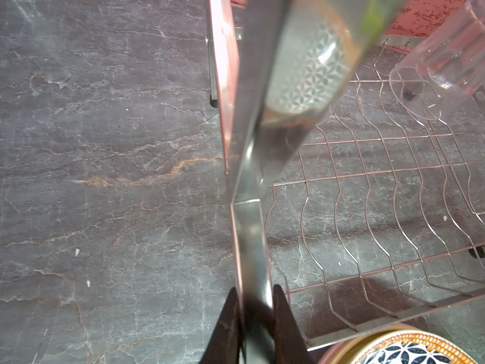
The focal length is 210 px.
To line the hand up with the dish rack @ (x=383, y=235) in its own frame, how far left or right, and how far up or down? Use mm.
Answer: It's 160mm to the right and 81mm down in the gripper's frame.
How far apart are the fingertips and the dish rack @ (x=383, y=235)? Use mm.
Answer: Estimated at 223mm.
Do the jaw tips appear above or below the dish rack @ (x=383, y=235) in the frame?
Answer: The jaw tips appear below the dish rack @ (x=383, y=235) in the frame.
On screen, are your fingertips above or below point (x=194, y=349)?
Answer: In the frame, the fingertips are above point (x=194, y=349).
